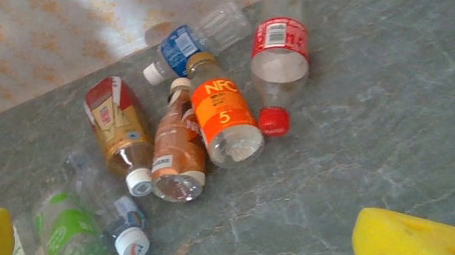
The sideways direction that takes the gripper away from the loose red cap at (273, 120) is left.
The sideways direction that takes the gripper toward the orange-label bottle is right.
